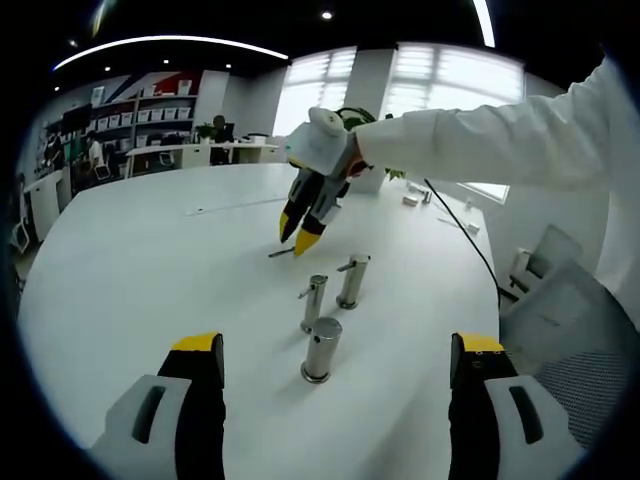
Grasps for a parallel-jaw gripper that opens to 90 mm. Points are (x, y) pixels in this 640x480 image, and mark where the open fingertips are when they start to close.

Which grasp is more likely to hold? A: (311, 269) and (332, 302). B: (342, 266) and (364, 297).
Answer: B

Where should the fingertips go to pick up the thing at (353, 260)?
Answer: [[340, 265], [358, 300]]

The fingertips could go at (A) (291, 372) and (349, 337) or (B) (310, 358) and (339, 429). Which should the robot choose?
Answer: A

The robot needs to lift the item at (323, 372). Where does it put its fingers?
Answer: [[294, 343], [346, 359]]

